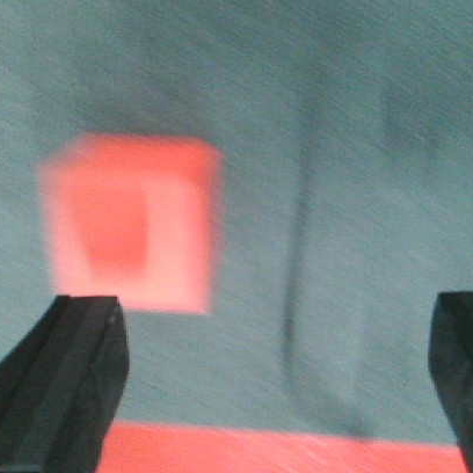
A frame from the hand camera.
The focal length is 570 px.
Prompt: Does the end effector need a leftward or rightward shift to align with the magnetic block located at (130, 203)? Tell me briefly.
Response: I'd say left.

Prompt: how far do I still have to push forward to be even with the magnetic block located at (130, 203)
Tell me briefly.
Response: It's 41 mm.

Prompt: vertical gripper-frame offset to the magnetic block located at (130, 203)? Tell me briefly.
Response: Roughly 8 mm up.

